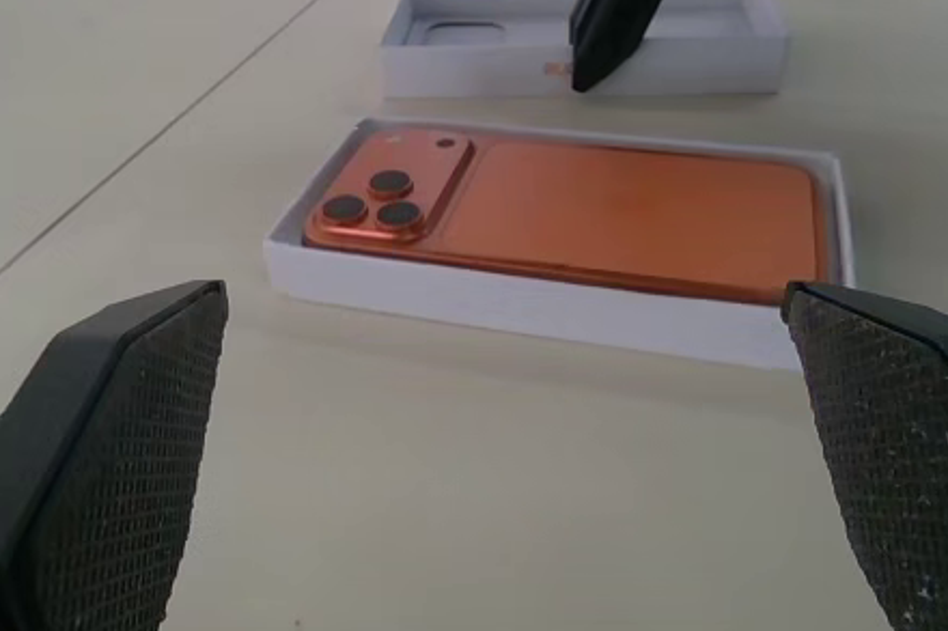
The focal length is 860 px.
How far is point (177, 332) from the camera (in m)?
0.087
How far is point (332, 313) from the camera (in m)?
0.275
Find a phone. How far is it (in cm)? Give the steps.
Pixel: (731, 229)
Edges: (330, 185), (827, 238)
Span in pixels = sqrt((827 - 330)^2 + (238 - 185)^2) = 500 px
Actual span ≈ 15.7 cm
Depth = focal length * actual span / span in pixels = 860 * 15.7 / 500 = 27.0 cm
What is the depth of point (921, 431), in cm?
7.5
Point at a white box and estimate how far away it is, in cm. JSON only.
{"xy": [725, 332], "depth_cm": 23.5}
